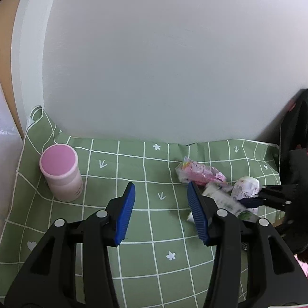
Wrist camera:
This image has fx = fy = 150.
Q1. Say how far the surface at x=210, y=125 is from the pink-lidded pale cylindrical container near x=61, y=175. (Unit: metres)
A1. 0.283

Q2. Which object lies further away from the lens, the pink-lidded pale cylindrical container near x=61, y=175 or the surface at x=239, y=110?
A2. surface at x=239, y=110

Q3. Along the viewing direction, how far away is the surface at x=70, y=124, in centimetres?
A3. 23.9

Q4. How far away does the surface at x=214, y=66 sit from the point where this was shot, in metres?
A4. 0.188

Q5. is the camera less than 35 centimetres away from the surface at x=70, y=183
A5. yes

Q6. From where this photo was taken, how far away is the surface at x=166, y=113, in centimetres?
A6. 25.5

